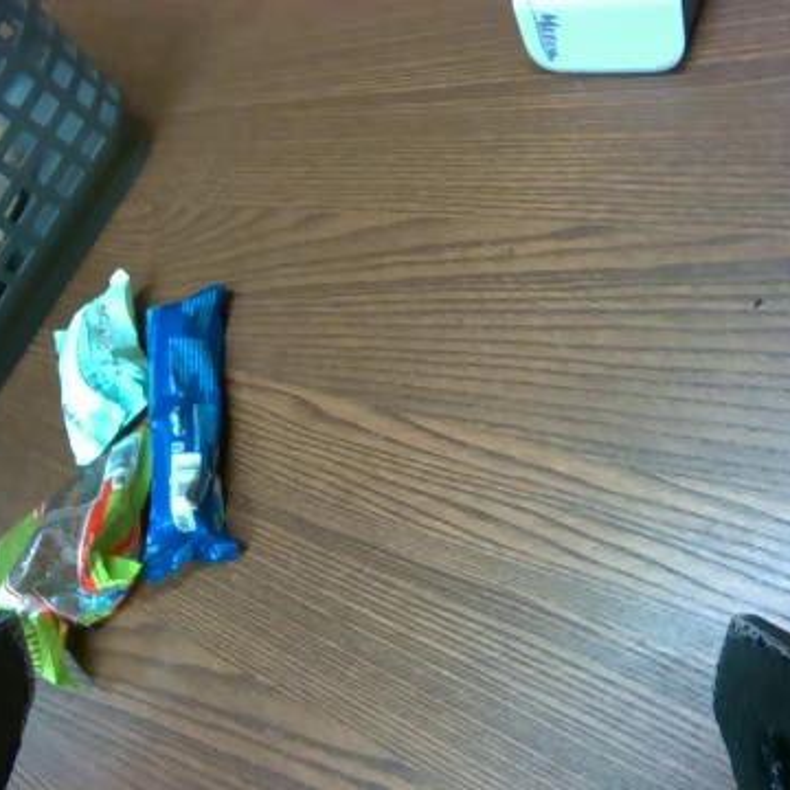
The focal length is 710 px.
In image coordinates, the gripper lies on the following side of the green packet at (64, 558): right.
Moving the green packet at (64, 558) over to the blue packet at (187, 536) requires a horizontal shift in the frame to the right.
